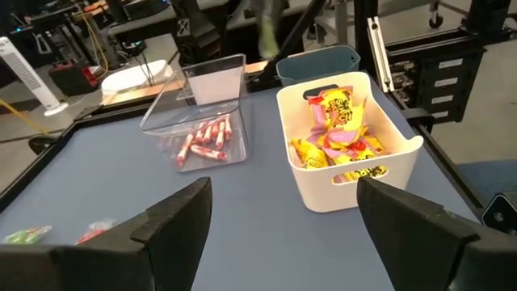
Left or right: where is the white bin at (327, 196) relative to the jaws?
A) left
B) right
B

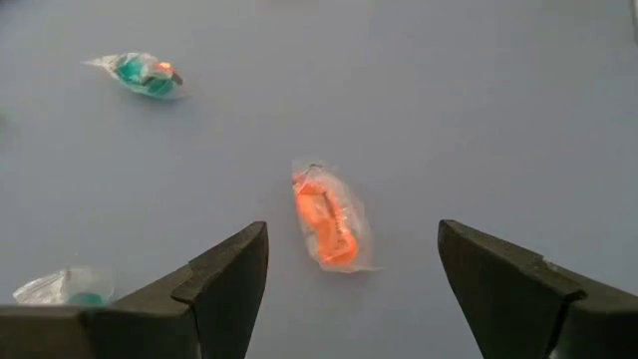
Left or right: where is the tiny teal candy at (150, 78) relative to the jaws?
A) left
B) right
A

